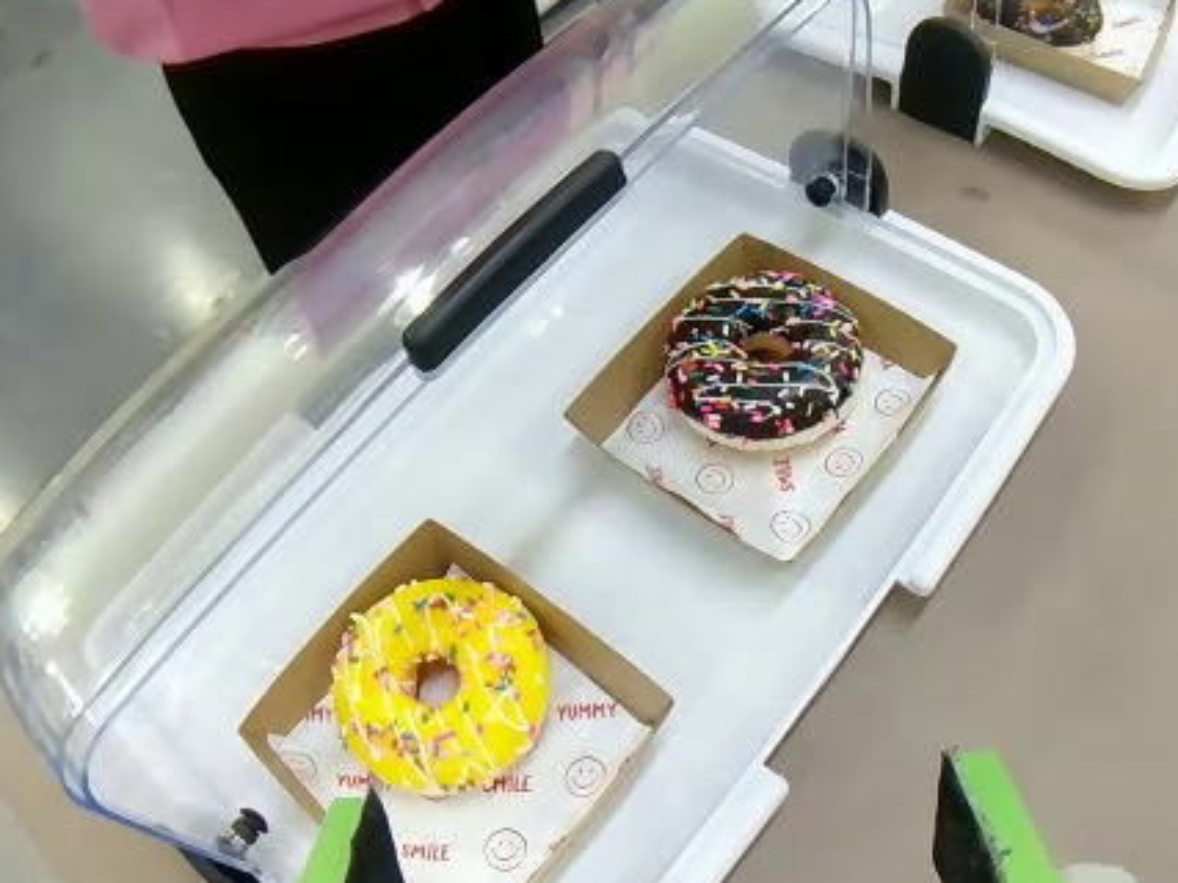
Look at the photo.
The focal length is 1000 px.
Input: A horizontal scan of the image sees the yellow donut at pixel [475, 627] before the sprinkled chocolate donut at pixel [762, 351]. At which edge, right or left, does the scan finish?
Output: Right
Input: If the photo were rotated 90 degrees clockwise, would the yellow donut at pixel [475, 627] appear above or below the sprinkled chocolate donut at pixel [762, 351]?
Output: Above
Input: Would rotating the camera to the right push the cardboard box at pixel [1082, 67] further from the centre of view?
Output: No
